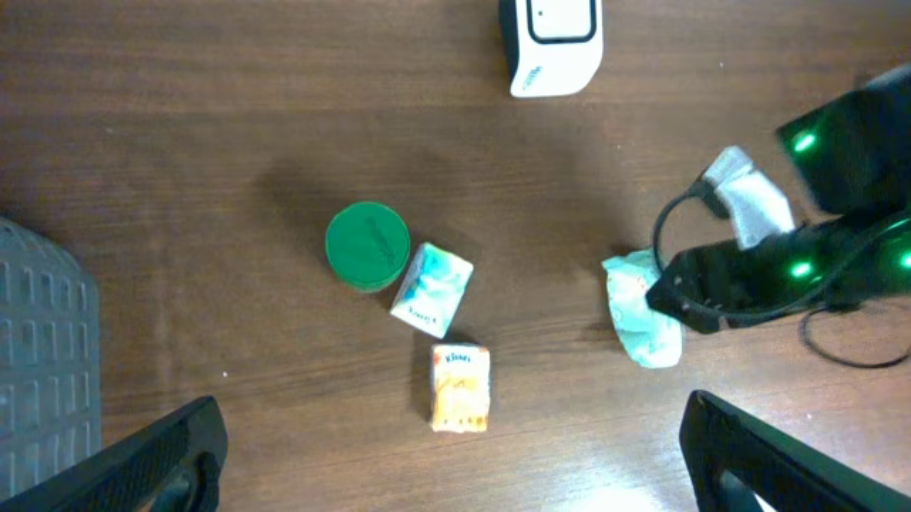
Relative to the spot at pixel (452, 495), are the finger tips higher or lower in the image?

higher

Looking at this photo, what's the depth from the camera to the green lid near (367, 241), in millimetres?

363 mm

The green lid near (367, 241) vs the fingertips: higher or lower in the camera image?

higher

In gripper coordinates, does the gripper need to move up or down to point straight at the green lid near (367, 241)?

down

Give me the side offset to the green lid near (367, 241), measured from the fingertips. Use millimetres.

69 mm to the left

